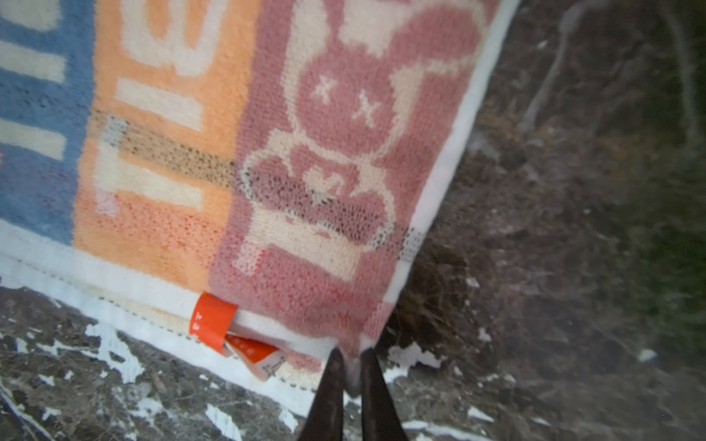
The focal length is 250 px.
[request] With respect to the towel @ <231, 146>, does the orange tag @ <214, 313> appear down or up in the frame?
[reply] Down
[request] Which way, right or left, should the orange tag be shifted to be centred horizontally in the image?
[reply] Right
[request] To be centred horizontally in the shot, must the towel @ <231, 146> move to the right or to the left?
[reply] Right
